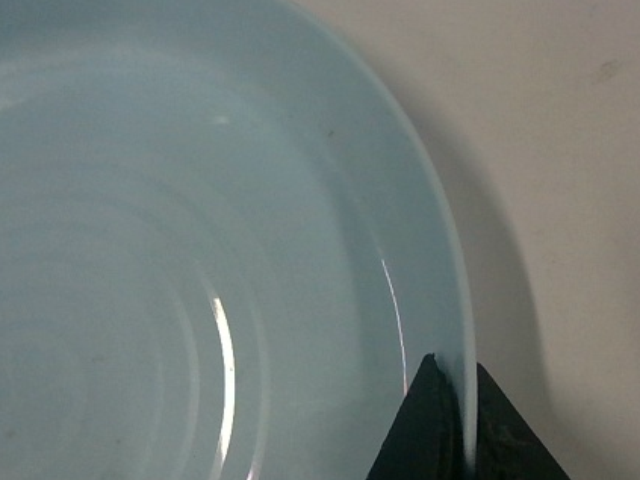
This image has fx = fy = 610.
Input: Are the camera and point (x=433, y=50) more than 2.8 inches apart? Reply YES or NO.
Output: YES
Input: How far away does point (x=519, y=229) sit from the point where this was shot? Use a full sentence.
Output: From where the picture was taken, point (x=519, y=229) is about 4.4 inches away.
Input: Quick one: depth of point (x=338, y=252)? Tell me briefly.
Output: From the lens, point (x=338, y=252) is about 4.5 inches away.
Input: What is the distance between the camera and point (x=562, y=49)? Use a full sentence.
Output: As far as I can tell, point (x=562, y=49) is 4.8 inches from the camera.
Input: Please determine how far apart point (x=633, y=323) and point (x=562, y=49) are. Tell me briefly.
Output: Between point (x=633, y=323) and point (x=562, y=49), the distance is 2.3 inches.
